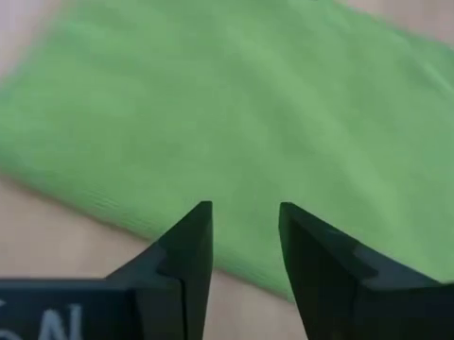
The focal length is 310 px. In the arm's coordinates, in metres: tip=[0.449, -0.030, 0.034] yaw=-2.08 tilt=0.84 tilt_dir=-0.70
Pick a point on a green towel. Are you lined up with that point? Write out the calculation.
Green towel: at (248, 104)
Going straight down, the gripper lands at: (214, 249)
Offset right in the picture ≈ 0.021 m
Offset up in the picture ≈ 0.088 m
Picture right, in the arm's axes = (cos(yaw), sin(yaw)) = (cos(-2.08), sin(-2.08)) = (-0.487, -0.873)
Picture up, in the arm's axes = (-sin(yaw), cos(yaw)) = (0.873, -0.487)
Move = offset right * picture right + offset up * picture up = 0.021 * (-0.487, -0.873) + 0.088 * (0.873, -0.487) = (0.067, -0.061) m
New position = tip + move = (0.449, -0.030) + (0.067, -0.061) = (0.516, -0.091) m
Distance to move = sqrt(0.067^2 + (-0.061)^2) = 0.091 m
Lined up (within 0.02 m)? 0.091 >= 0.02, so no
